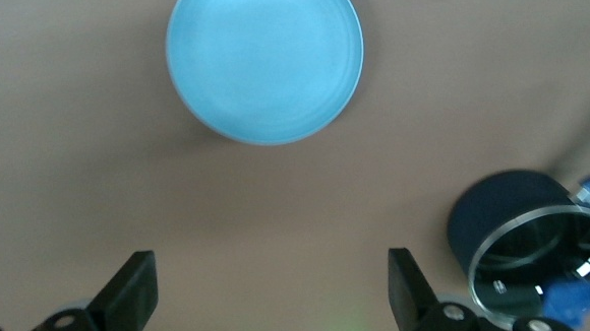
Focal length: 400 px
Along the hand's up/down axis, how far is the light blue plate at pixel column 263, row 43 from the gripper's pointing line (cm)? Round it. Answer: up 10 centimeters
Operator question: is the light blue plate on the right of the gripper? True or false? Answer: false
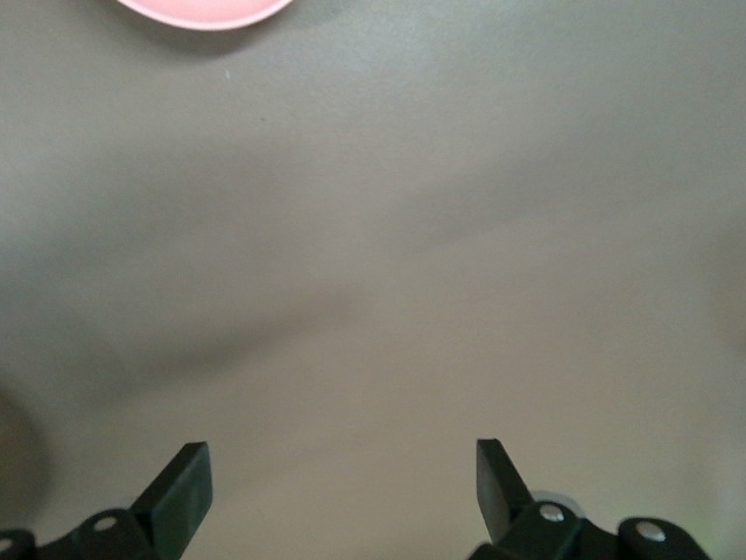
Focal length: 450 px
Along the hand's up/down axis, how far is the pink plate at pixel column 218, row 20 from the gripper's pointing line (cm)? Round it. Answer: up 19 centimeters
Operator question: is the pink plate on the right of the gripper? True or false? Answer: false
